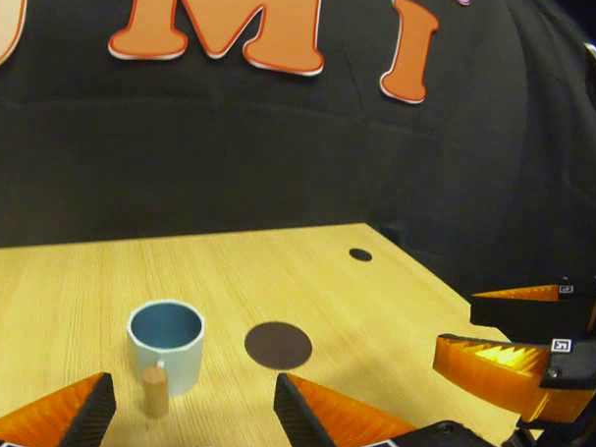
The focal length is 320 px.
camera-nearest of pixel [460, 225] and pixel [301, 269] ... pixel [301, 269]
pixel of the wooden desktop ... [27, 313]
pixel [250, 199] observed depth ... 69.1 centimeters
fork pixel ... not in the image
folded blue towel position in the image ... not in view
